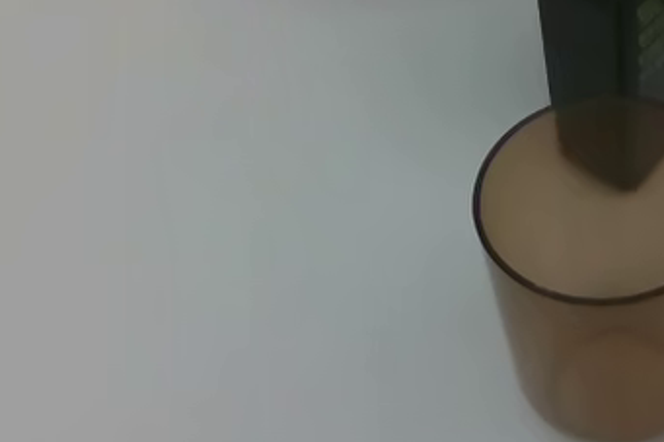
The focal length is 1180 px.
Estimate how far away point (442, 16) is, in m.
0.509
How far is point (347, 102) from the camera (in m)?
0.486
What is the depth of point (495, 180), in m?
0.340
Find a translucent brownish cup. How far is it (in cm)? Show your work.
Pixel: (608, 232)
Opposite edges: (575, 434), (620, 100)
Span in pixels = √((620 - 575)² + (434 - 100)²) = 337 px
Physical span ≈ 10.4 cm
Distance from the camera = focal length × physical span / span in pixels = 1180 × 10.4 / 337 = 36.4 cm
